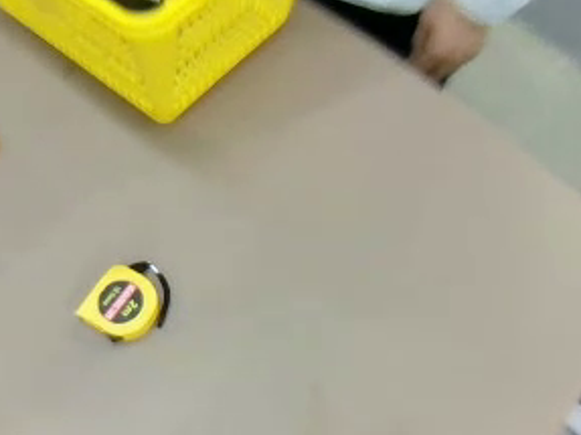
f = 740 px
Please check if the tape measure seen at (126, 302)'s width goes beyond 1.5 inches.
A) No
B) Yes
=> B) Yes
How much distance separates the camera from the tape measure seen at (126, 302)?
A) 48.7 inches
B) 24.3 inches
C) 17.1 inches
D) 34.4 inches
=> B) 24.3 inches
